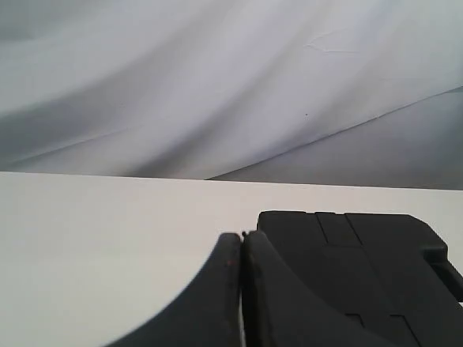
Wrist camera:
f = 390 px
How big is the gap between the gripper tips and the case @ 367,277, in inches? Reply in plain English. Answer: The case @ 367,277 sits 11.1 in from the gripper's fingertips.
